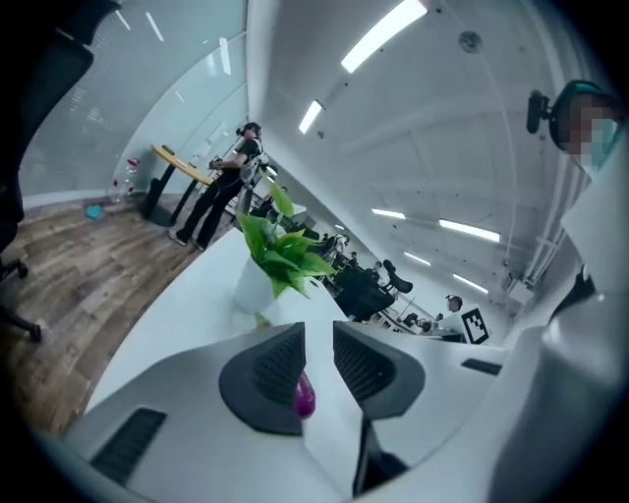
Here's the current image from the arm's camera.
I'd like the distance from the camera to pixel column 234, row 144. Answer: 323.1 cm.
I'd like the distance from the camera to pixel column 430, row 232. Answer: 387.4 cm.
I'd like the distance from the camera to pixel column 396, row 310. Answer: 494.6 cm.
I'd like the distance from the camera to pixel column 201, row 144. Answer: 203.1 cm.
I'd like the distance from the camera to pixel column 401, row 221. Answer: 448.3 cm.
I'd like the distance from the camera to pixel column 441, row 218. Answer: 255.0 cm.
